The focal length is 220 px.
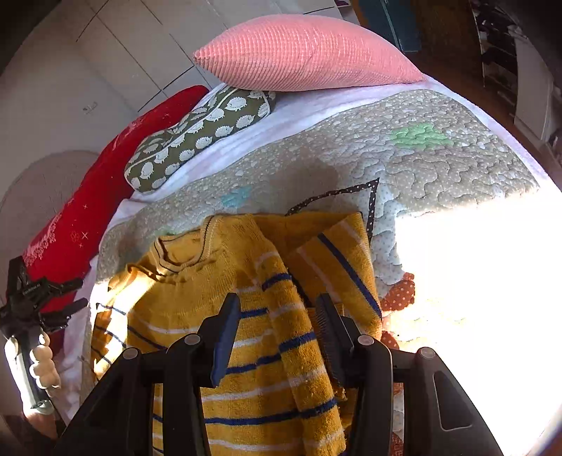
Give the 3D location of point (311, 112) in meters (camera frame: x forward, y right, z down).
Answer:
(0.349, 0.065, -0.244)

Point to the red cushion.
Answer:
(88, 218)

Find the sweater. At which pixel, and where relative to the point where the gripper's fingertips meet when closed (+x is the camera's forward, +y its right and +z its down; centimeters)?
[183,298], offset (7.7, -9.9, 2.3)

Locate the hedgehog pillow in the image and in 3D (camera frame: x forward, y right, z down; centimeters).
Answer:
(200, 137), at (41.5, -16.8, -23.0)

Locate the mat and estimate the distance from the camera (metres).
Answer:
[439,165], 0.164 metres

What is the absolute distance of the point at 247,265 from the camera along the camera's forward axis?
0.595ft

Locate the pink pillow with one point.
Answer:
[302, 53]

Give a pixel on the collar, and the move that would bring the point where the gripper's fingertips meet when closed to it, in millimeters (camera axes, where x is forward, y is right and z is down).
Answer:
[183, 246], offset (140, -126, -31)

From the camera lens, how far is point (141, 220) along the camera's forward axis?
40.2cm

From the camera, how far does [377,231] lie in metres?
0.17

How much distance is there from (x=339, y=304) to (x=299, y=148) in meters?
0.23

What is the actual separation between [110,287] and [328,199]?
0.35 meters

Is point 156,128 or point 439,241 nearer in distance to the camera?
point 439,241

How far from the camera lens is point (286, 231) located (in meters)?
0.21

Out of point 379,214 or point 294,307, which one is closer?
point 294,307

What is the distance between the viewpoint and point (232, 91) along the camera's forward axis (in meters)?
0.37

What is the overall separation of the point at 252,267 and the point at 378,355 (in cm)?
12.6

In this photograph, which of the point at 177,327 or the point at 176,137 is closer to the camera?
the point at 177,327

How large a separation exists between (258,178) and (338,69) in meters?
0.23

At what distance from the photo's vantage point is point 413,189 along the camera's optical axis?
0.17m

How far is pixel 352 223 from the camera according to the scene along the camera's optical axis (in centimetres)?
17.3

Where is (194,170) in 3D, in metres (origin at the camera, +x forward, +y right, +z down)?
(0.425, -0.178, -0.155)

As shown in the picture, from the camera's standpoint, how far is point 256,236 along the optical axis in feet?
0.61
